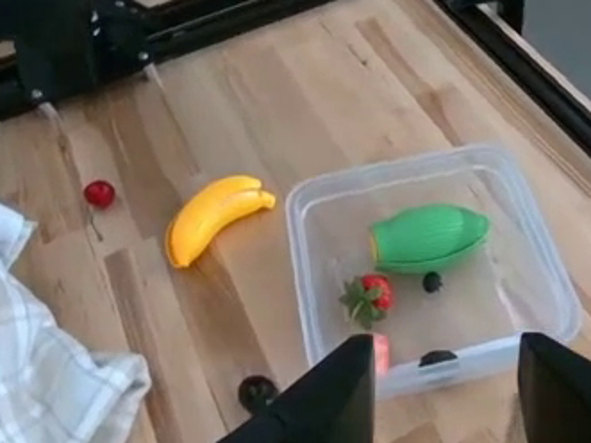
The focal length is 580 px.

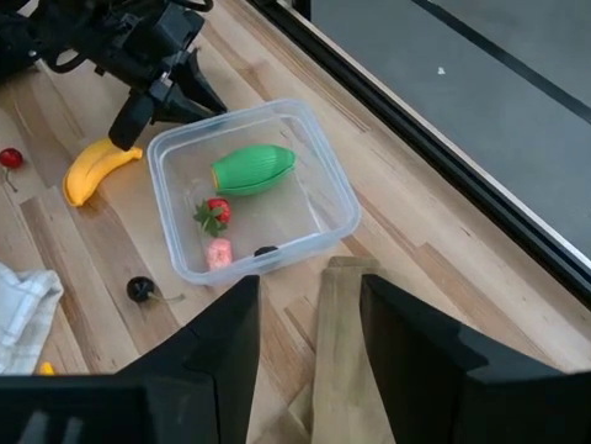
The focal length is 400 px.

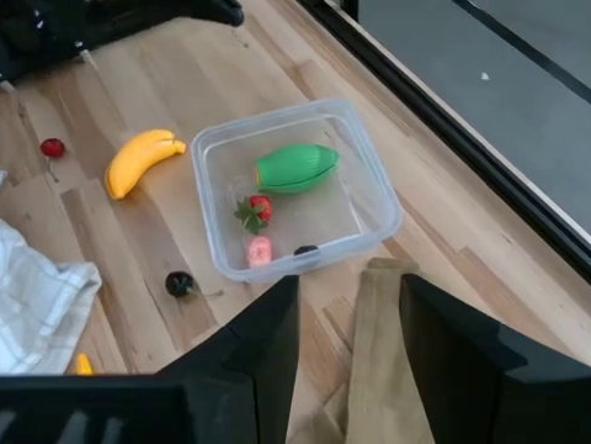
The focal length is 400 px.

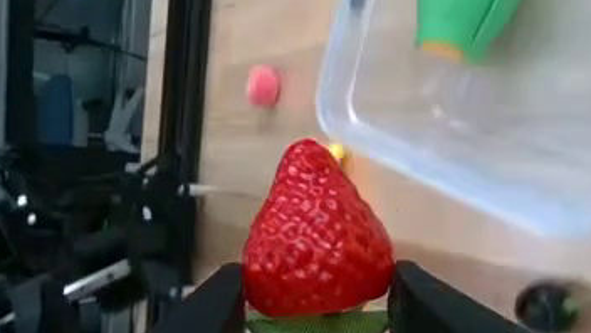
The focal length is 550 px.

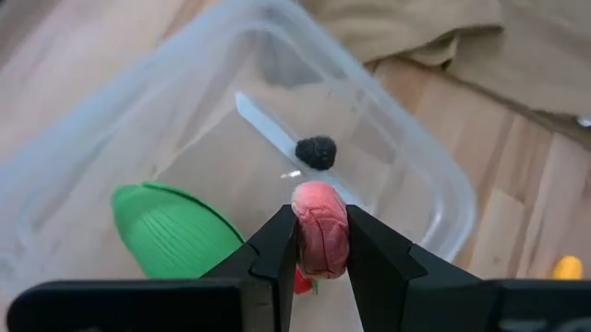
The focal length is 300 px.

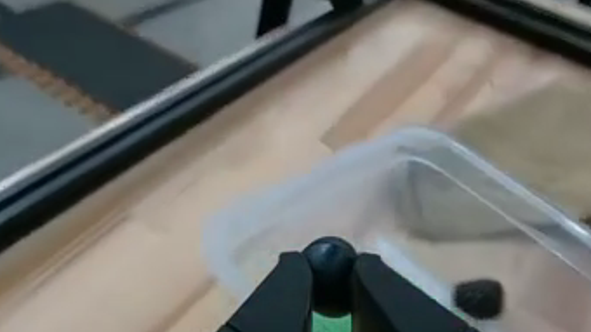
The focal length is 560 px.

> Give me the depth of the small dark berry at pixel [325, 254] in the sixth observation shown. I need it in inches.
4.2 inches
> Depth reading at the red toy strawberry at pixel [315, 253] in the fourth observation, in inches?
4.0 inches
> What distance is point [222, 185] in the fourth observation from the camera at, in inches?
20.8 inches
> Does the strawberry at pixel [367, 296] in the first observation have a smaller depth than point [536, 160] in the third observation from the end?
no
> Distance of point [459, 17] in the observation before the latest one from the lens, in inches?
9.6 inches
